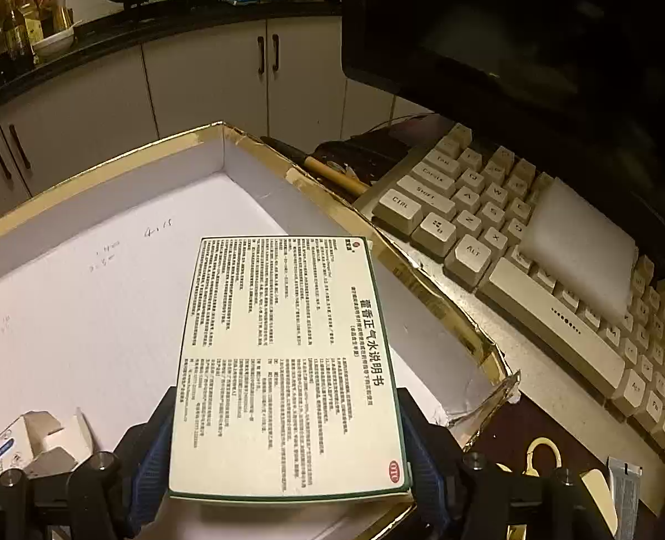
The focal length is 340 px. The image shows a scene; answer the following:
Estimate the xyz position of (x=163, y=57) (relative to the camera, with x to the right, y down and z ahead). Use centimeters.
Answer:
(-39.0, -53.7, 65.7)

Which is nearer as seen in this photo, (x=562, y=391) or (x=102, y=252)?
(x=562, y=391)

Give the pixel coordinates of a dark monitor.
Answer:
[543, 26]

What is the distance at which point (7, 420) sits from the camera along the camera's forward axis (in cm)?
9.9

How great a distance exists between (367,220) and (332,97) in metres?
1.211

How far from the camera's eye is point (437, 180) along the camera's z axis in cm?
20.7

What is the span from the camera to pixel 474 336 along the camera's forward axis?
12.8 centimetres

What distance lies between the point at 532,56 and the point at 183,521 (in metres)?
0.306

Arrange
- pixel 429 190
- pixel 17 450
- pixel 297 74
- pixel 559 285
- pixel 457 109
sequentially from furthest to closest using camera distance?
pixel 297 74, pixel 457 109, pixel 429 190, pixel 559 285, pixel 17 450

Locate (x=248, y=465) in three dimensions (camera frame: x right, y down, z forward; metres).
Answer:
(-0.021, 0.052, 0.079)

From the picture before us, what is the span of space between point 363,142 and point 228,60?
75.8 cm

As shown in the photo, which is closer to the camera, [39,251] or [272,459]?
[272,459]

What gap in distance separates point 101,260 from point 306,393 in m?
0.152

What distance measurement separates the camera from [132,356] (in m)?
0.137

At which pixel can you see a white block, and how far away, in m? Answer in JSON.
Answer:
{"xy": [576, 254], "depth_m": 0.163}

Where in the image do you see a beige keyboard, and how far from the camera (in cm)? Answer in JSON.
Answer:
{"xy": [543, 281], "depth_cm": 16.7}

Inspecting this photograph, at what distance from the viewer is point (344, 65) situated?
270 mm

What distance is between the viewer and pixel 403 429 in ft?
0.302

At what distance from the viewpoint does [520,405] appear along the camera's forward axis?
5.74 inches

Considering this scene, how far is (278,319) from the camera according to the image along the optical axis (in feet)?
0.369
